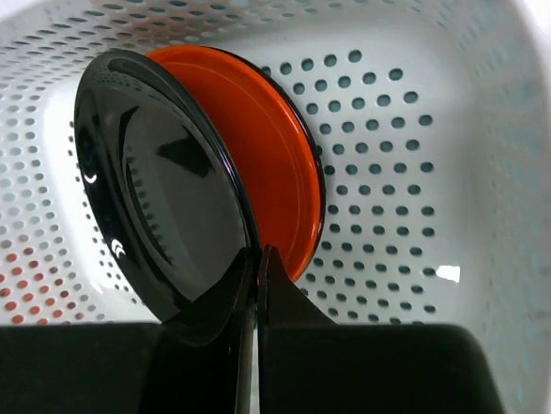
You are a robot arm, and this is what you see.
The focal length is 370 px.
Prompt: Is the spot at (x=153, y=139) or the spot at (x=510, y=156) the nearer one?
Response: the spot at (x=510, y=156)

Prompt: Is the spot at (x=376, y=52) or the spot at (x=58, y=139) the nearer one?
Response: the spot at (x=376, y=52)

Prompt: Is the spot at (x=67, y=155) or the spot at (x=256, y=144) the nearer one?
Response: the spot at (x=256, y=144)

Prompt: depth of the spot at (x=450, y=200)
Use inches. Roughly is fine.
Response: 7 in

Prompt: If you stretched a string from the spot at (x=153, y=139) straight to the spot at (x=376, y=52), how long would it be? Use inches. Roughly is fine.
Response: 4 in

